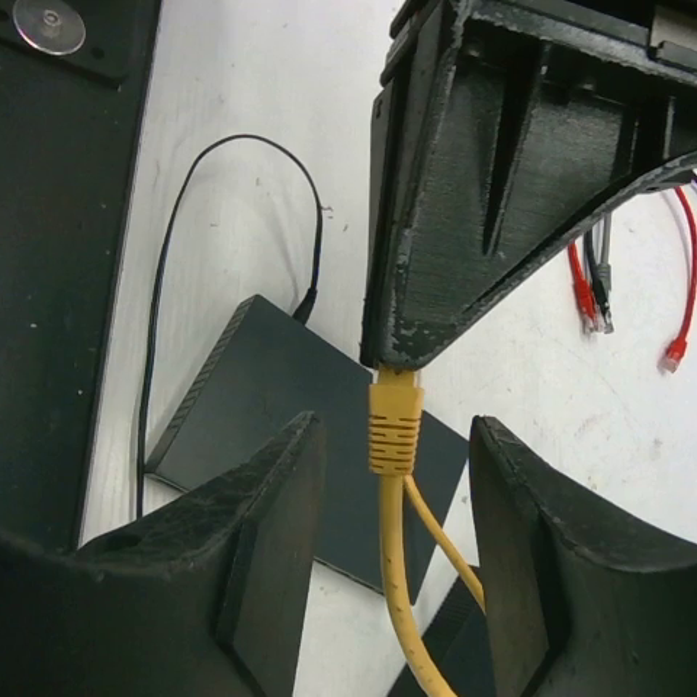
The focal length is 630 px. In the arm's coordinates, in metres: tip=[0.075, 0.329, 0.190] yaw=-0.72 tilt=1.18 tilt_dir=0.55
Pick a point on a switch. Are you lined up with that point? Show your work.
Switch: pixel (262, 385)
Spot straight below the gripper: (383, 426)
Gap right in the picture ~ 0.037 m, after correcting for the viewing angle (in raw pixels, the point is left of the landing spot)
Gap up in the picture ~ 0.034 m
Picture right, in the arm's axes = (cos(yaw), sin(yaw)) = (cos(-0.72), sin(-0.72)) = (0.752, -0.659)
Picture up, in the arm's axes = (-sin(yaw), cos(yaw)) = (0.659, 0.752)
Move = gap right * picture right + gap up * picture up = 0.037 * (0.752, -0.659) + 0.034 * (0.659, 0.752) = (0.050, 0.001) m
Goal = tip + move = (0.075, 0.329) + (0.050, 0.001) = (0.125, 0.330) m
Length of the move = sqrt(0.050**2 + 0.001**2) = 0.050 m
Lined up (within 0.02 m)? 0.050 >= 0.02, so no
